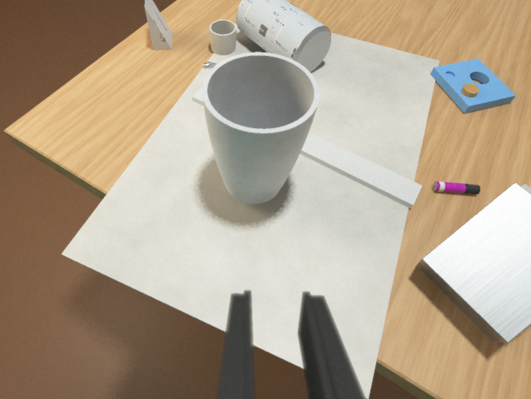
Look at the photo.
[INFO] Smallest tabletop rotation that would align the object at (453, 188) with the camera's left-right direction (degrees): 3
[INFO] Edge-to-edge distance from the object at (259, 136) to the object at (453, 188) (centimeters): 16
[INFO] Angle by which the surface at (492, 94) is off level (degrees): 0
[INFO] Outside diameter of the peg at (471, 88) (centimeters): 2
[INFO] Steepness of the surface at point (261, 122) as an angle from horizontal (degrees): 81
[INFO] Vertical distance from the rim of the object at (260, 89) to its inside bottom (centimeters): 12
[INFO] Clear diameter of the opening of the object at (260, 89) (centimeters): 8
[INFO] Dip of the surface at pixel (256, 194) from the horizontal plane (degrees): 79
